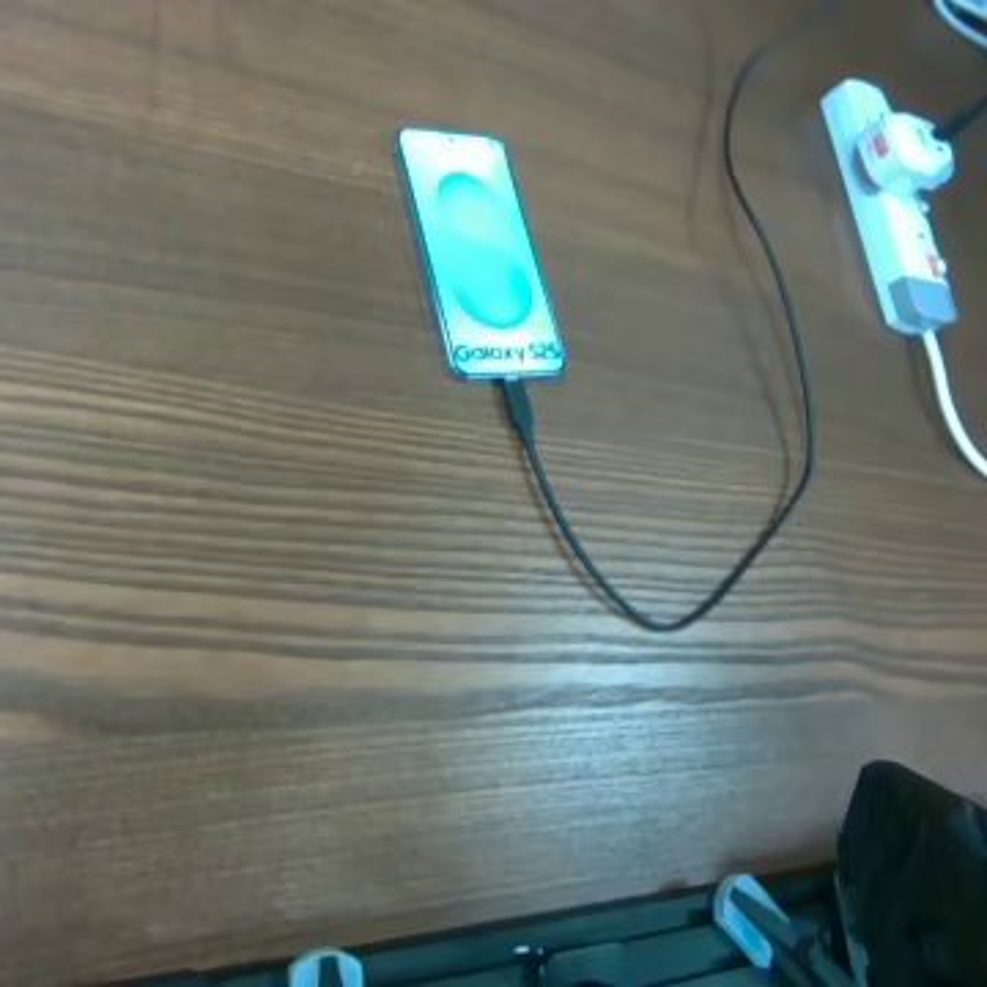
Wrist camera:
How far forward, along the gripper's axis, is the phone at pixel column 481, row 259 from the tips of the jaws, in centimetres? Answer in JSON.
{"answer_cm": 40.8}
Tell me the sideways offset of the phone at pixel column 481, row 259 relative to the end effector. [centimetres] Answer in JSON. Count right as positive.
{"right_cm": 3.3}
